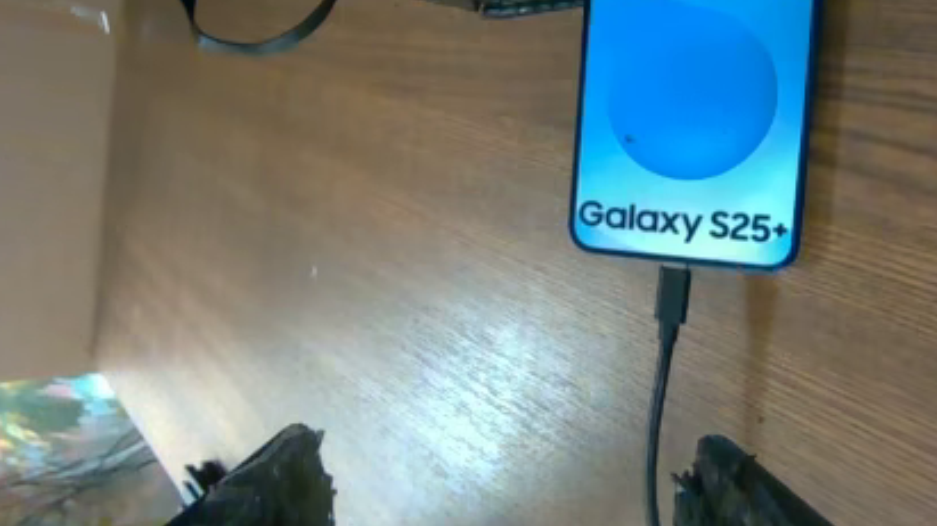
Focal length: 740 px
end effector approach offset of the phone at (696, 46): 170 millimetres
the phone at (696, 46) left/right of gripper: right
the phone at (696, 46) above/below tool axis (wrist cam): 15 millimetres up
